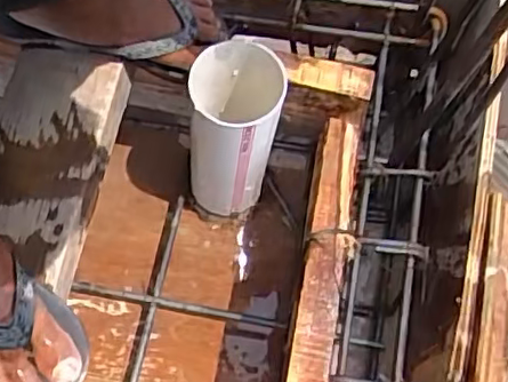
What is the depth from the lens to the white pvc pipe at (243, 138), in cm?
75.2
